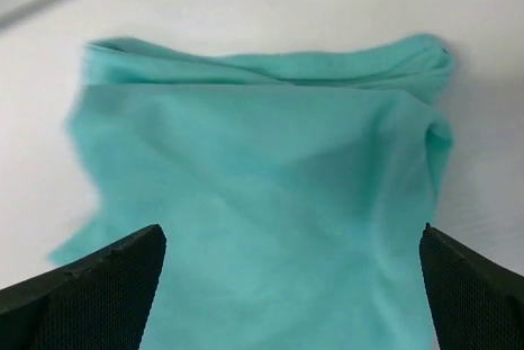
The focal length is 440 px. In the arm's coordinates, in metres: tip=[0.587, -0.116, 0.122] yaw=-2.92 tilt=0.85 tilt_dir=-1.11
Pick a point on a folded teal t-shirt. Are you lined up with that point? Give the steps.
Folded teal t-shirt: at (276, 250)
Where the gripper would land, going straight down: (341, 208)
Gap right in the picture ≈ -0.040 m
Gap up in the picture ≈ -0.027 m
Picture right, in the arm's axes = (cos(yaw), sin(yaw)) = (cos(-2.92), sin(-2.92)) = (-0.976, -0.220)
Picture up, in the arm's axes = (-sin(yaw), cos(yaw)) = (0.220, -0.976)
Move = gap right * picture right + gap up * picture up = -0.040 * (-0.976, -0.220) + (-0.027) * (0.220, -0.976) = (0.033, 0.035) m
Target = tip + move = (0.587, -0.116) + (0.033, 0.035) = (0.620, -0.081) m
Length of the move = sqrt(0.033^2 + 0.035^2) = 0.048 m
Lined up (within 0.02 m)? 0.048 >= 0.02, so no
